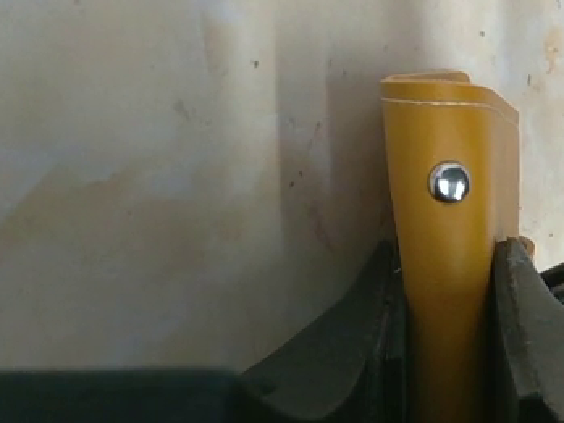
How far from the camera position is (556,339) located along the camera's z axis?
86 millimetres

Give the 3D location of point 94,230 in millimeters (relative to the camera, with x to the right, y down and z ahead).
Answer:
(-26, 2, 109)

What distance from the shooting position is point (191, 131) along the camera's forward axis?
11.9 centimetres

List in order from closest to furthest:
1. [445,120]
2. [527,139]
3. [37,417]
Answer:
1. [37,417]
2. [445,120]
3. [527,139]

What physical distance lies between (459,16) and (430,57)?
1.7 cm

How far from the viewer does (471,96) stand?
0.340 ft

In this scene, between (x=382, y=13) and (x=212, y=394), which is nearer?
(x=212, y=394)

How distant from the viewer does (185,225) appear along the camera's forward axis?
119 mm

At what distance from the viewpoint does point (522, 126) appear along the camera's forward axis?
193mm

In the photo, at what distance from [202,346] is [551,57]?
14.1cm

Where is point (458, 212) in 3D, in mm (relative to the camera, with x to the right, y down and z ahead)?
(27, 0, 105)

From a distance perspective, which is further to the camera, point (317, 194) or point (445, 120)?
point (317, 194)

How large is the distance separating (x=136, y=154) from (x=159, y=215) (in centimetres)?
1.0

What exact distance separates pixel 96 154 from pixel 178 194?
0.015 m

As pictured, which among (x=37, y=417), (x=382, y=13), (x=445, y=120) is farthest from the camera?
(x=382, y=13)

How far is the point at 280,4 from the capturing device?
12.8cm

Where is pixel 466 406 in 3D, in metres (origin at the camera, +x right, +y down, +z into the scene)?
(0.029, 0.031, 0.110)

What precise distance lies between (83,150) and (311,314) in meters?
0.055

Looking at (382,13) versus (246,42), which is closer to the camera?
(246,42)

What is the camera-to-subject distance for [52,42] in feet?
0.337

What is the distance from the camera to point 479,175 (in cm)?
10.5

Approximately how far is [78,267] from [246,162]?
0.108 ft

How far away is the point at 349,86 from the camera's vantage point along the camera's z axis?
0.142 metres
